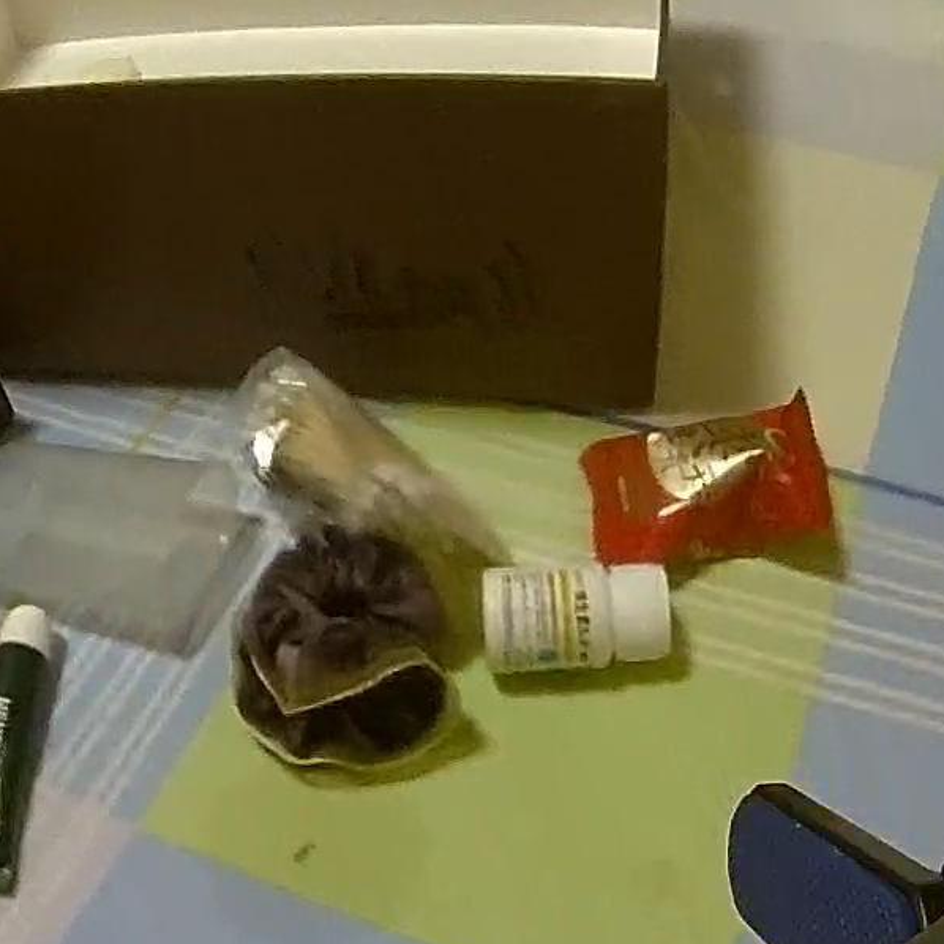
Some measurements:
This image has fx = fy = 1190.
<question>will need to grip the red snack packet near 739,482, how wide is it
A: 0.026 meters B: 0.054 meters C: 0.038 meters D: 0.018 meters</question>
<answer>C</answer>
